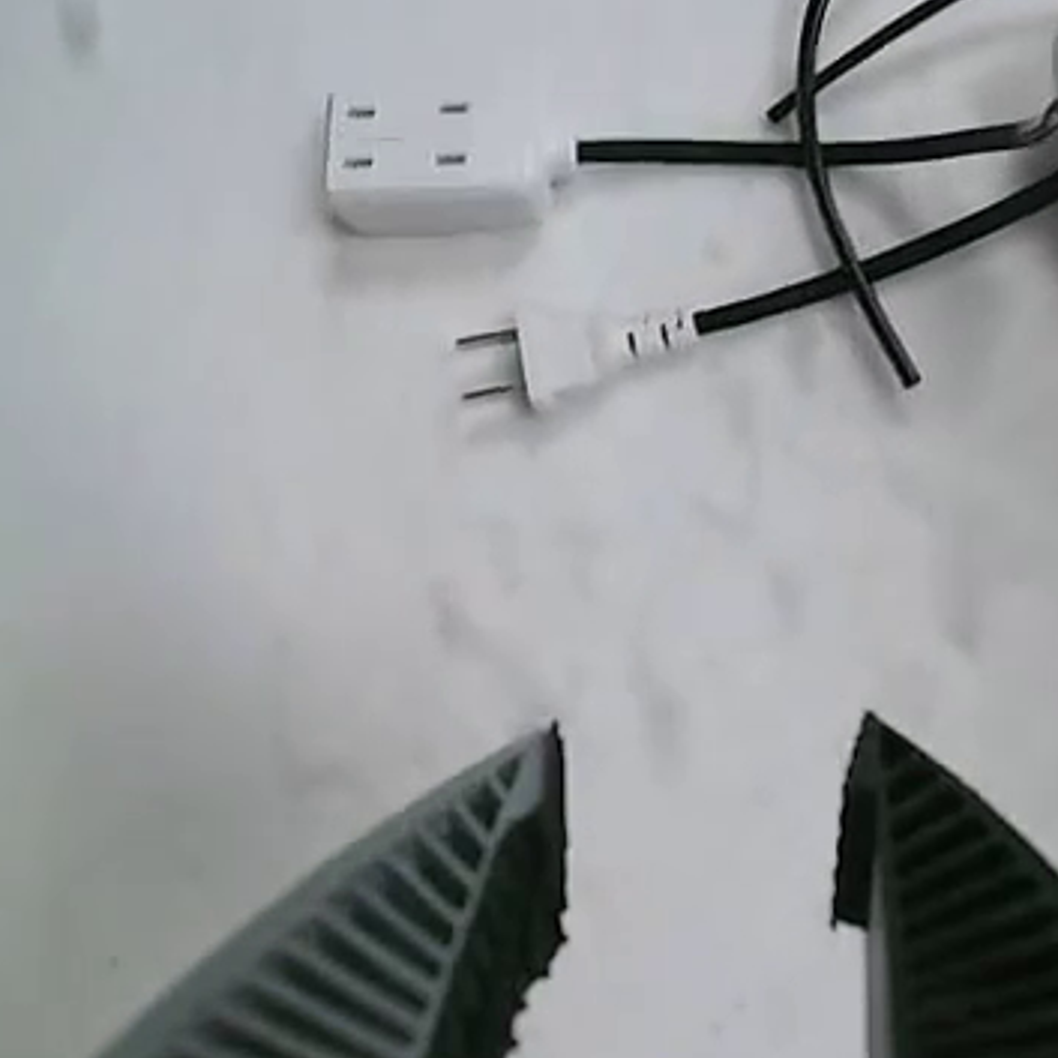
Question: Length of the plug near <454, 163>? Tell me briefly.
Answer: My estimate is 5.4 cm.

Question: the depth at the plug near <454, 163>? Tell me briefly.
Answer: The depth is 29.6 cm.

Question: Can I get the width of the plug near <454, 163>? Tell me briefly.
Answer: It's about 3.0 cm across.

